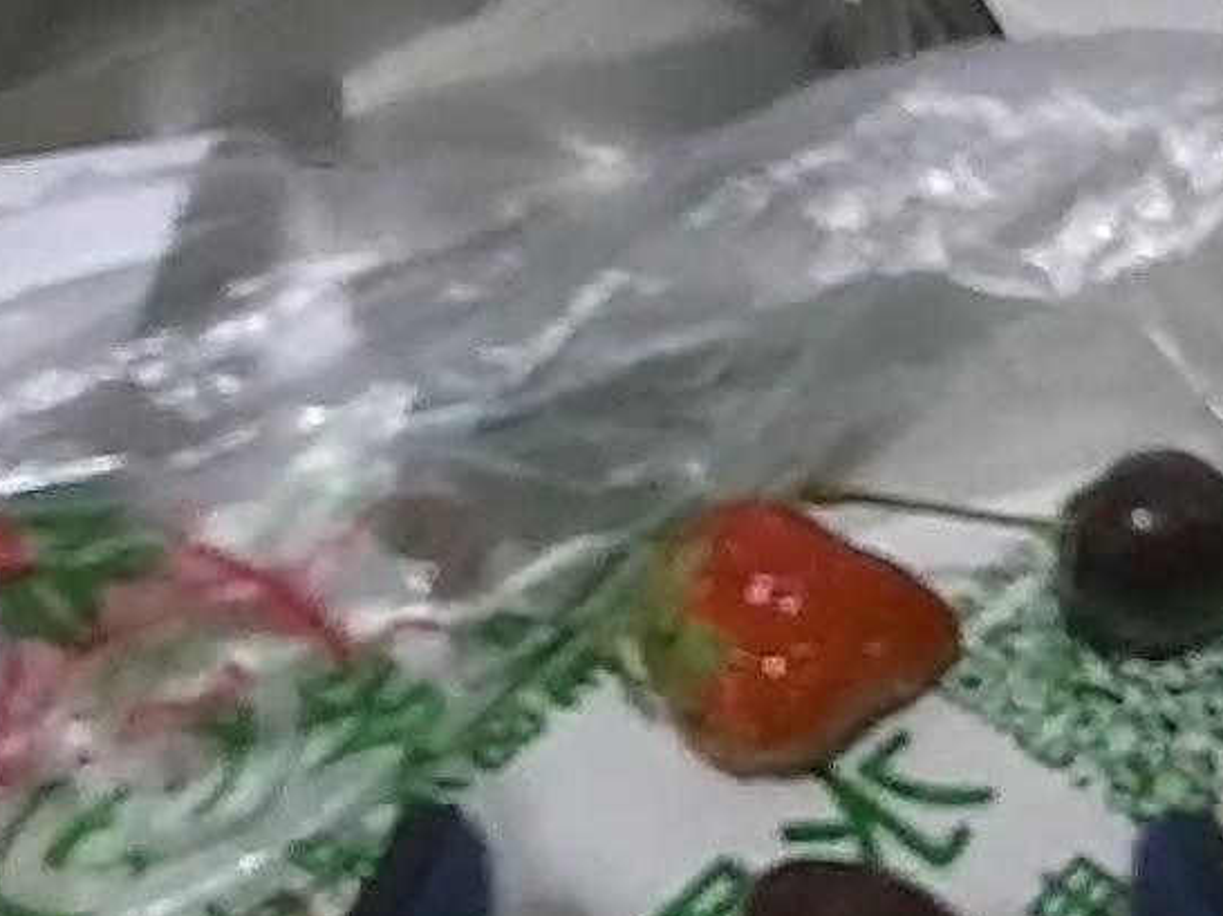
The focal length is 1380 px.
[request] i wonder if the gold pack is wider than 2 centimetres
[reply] no gold pack visible
